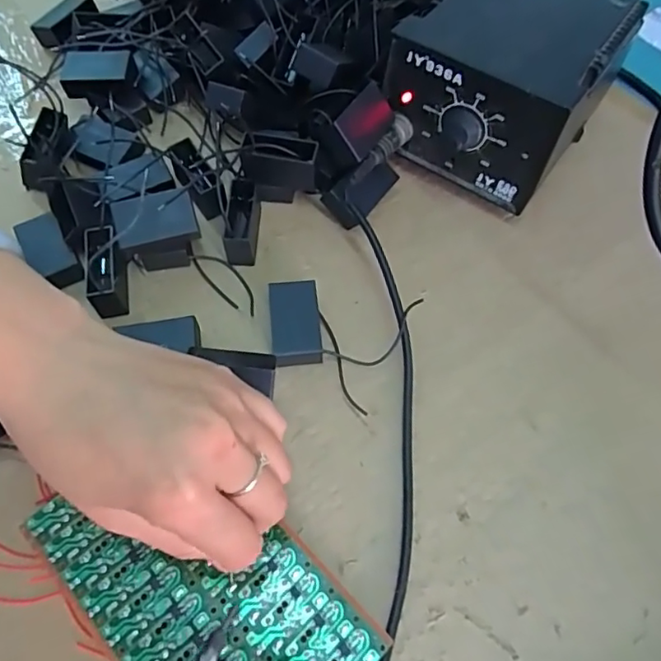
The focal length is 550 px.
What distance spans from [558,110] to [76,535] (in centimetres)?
32.6

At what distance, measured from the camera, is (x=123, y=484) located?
0.191 m

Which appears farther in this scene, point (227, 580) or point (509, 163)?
point (509, 163)

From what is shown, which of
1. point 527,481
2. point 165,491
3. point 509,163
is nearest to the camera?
point 165,491

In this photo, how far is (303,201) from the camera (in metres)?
0.375

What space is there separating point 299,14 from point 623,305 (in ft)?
0.920

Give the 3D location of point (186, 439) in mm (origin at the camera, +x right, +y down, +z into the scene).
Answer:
(-51, 38, 193)

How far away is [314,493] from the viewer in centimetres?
29.3

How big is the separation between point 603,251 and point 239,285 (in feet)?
0.769

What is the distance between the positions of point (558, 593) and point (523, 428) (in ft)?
0.266

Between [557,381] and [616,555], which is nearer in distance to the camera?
[616,555]

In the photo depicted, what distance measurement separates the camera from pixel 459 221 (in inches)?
14.80

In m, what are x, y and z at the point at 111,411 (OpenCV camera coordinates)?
(-0.080, 0.029, 0.200)

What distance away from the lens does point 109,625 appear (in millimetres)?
249

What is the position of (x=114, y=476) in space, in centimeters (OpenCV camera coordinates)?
(-7.6, 5.1, 19.1)

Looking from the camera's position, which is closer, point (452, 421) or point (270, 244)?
point (452, 421)

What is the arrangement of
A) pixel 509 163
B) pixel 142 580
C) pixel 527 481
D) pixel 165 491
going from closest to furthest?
pixel 165 491 → pixel 142 580 → pixel 527 481 → pixel 509 163

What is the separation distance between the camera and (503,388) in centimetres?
32.1

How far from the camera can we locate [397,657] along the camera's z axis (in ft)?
0.853

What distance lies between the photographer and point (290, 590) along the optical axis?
26.1 cm

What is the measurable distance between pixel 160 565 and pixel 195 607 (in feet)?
0.084

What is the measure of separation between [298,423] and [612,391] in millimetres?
177

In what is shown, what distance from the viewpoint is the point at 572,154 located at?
40.3cm
